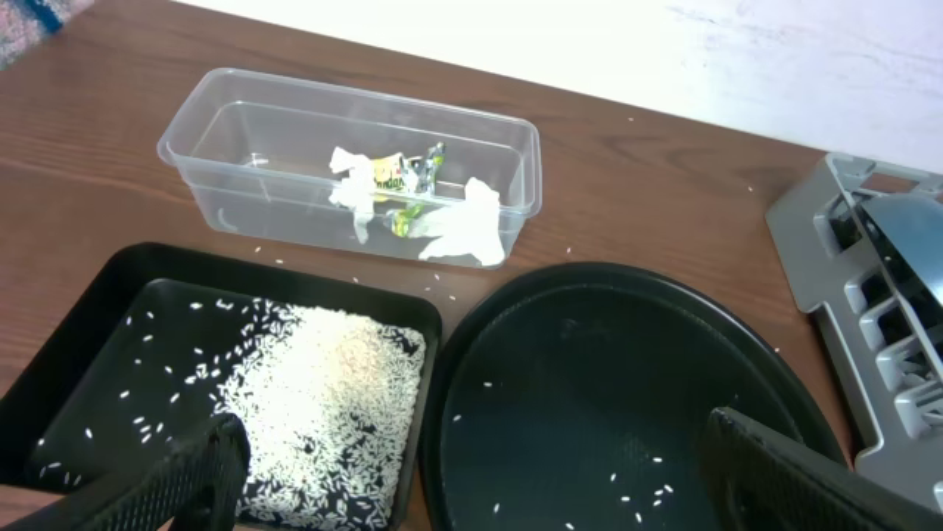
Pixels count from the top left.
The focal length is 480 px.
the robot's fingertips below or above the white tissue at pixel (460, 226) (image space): Below
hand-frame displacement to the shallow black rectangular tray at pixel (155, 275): Left: 0.275 metres, then down: 0.114 metres, then forward: 0.294 metres
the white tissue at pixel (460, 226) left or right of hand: Left
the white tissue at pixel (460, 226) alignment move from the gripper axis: Left: 0.012 metres, then down: 0.087 metres
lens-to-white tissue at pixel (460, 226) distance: 0.437 metres
